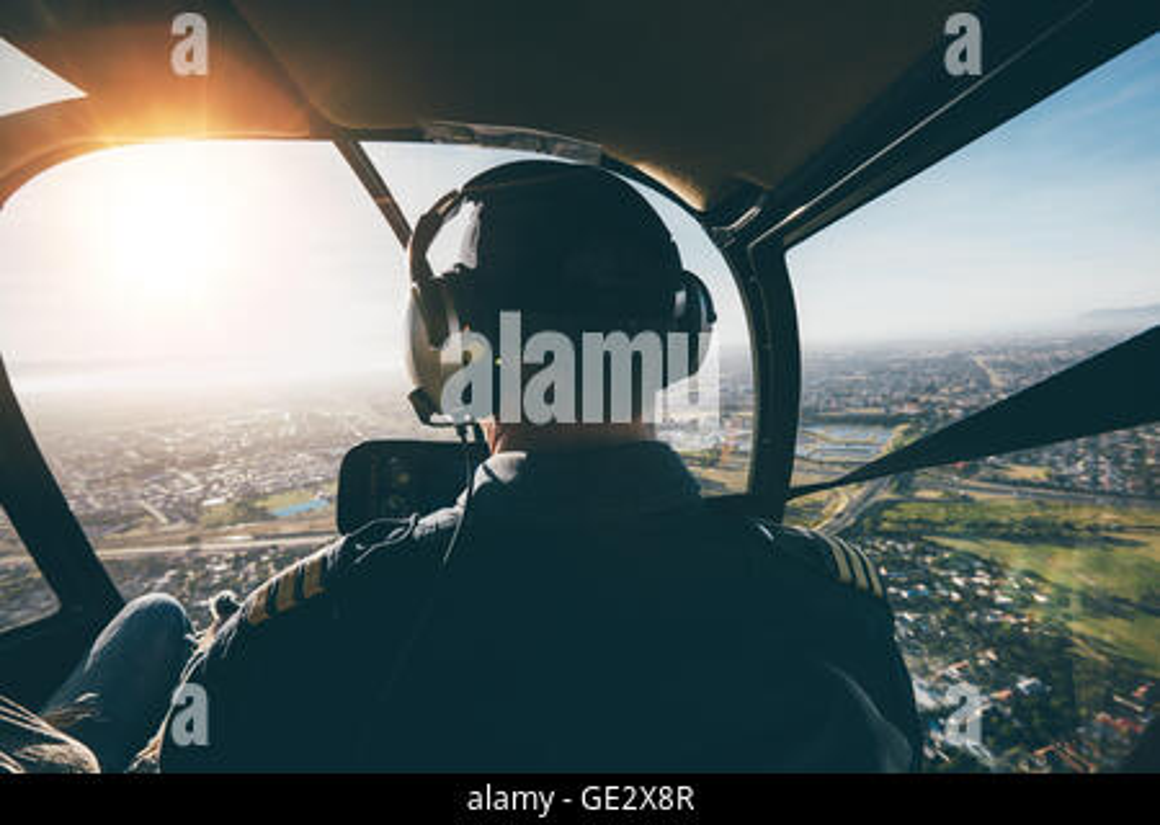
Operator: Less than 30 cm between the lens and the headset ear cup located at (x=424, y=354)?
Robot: No
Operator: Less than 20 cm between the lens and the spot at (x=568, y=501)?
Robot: No
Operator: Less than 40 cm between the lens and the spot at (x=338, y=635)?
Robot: Yes
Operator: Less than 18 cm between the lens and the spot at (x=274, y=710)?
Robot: No
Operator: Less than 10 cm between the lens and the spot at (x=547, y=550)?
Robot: No
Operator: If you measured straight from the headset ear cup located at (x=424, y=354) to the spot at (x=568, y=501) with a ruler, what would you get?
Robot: Approximately 7 in
